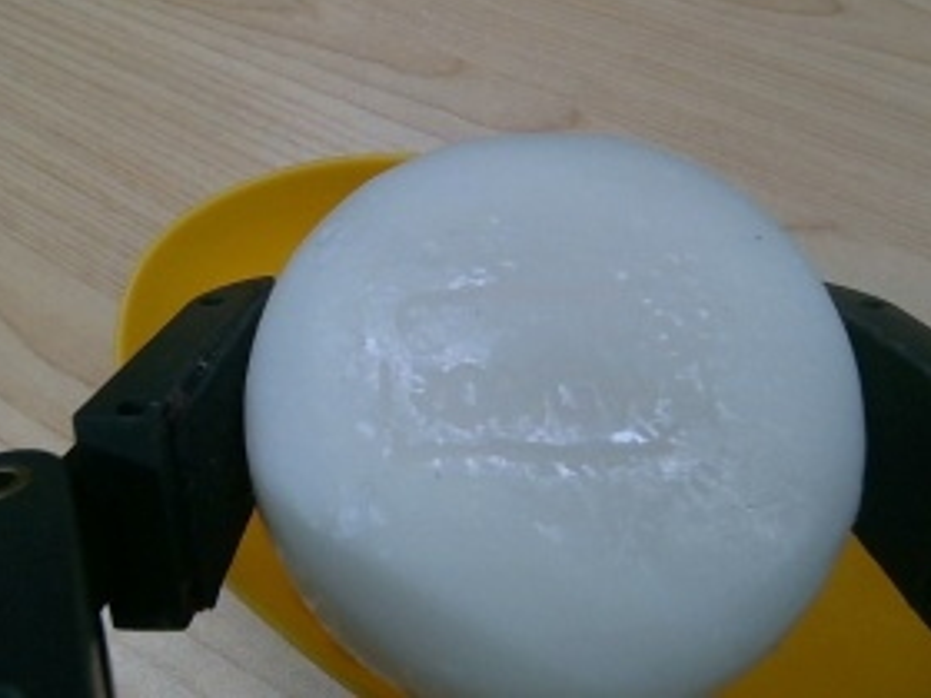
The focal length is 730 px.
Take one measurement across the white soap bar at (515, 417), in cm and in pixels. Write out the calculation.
True size ≈ 6.3 cm
Edge pixels: (247, 417), (859, 417)
Apparent size = 859 − 247 = 612 px
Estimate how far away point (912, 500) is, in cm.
7.4
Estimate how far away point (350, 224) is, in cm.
8.1
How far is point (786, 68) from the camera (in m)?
0.184
